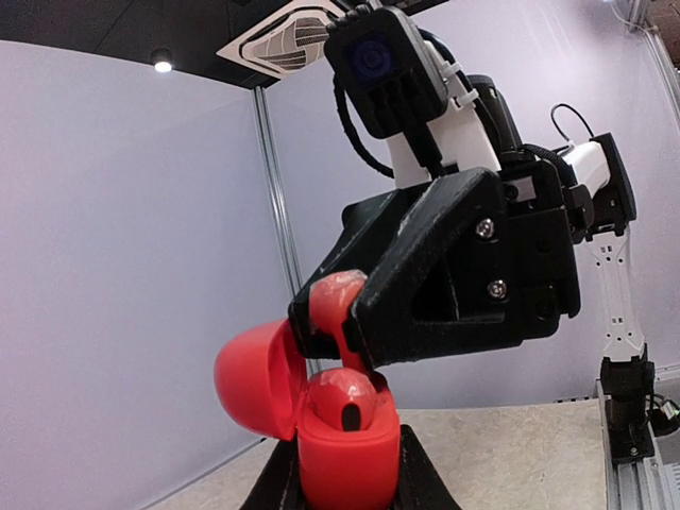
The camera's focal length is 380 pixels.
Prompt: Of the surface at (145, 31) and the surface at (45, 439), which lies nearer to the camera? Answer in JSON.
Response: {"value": "surface at (45, 439)"}

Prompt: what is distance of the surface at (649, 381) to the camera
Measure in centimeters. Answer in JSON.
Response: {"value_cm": 41.3}

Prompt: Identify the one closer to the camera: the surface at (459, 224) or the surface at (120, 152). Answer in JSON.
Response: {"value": "surface at (459, 224)"}

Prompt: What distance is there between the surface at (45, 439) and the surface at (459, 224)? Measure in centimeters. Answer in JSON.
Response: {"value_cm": 70.3}

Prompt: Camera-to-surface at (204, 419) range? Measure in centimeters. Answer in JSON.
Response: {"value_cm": 72.5}

